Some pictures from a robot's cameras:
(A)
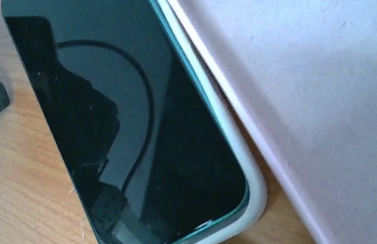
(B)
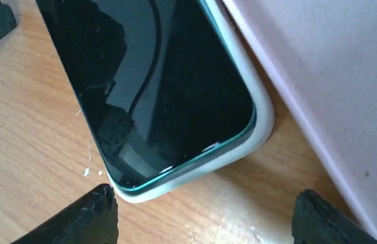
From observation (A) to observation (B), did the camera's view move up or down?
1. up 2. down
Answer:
2. down
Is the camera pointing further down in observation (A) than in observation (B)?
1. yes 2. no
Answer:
2. no
